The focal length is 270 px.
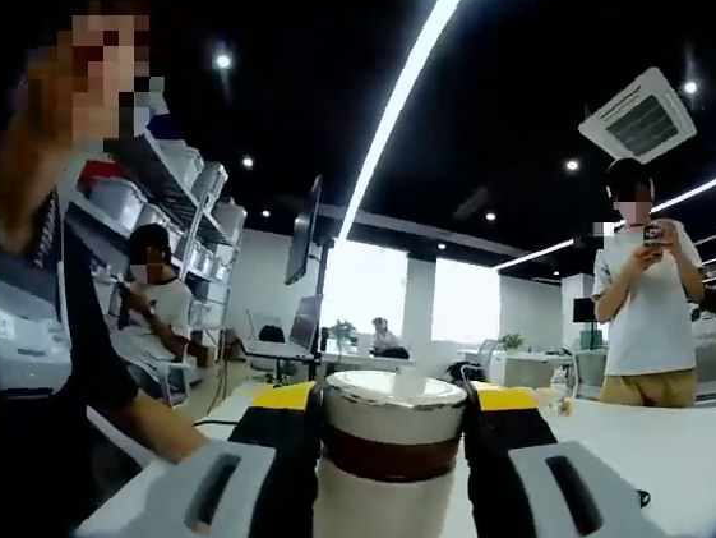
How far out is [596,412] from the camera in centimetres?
50.9

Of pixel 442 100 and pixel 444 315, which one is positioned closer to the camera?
pixel 442 100

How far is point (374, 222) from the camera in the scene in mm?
4197

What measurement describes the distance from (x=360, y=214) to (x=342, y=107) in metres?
2.04

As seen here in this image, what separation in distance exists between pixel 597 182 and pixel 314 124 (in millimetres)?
3484

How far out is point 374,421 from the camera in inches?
3.08

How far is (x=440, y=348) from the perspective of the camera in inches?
168.32

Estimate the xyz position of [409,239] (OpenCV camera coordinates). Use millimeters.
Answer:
(931, -540, 4843)

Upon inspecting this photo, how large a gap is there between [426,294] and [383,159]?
2.62m

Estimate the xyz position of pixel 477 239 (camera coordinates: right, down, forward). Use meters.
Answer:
(2.122, -0.525, 4.424)

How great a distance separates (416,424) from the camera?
76 millimetres

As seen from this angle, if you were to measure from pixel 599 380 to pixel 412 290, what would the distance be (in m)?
3.53

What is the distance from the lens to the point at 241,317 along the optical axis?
394.4 centimetres

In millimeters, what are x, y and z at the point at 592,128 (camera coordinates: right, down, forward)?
(1844, -1147, 1302)

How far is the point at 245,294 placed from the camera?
4.11 m

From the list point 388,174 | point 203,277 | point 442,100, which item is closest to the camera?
point 442,100

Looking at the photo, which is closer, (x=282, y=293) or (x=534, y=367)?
(x=534, y=367)

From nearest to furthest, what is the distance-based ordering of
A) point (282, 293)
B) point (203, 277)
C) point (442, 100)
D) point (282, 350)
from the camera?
point (282, 350), point (442, 100), point (203, 277), point (282, 293)

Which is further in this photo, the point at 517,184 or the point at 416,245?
the point at 416,245

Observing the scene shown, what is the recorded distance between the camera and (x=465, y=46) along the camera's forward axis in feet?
4.58

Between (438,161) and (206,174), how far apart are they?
8.245ft

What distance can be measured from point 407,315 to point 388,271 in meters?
0.84

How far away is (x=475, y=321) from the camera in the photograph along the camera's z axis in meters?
4.55
